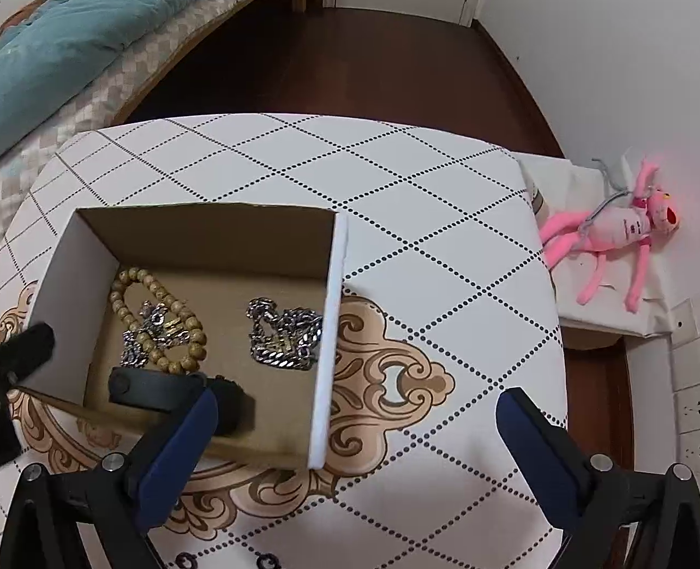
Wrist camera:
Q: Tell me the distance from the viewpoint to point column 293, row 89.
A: 1.059 m
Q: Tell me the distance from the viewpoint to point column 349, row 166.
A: 0.273 m
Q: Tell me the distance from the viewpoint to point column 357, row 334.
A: 0.208 m
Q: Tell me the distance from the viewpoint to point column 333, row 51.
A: 1.226 m
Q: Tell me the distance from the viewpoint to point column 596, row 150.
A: 0.708 m
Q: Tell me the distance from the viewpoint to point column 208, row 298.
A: 0.210 m
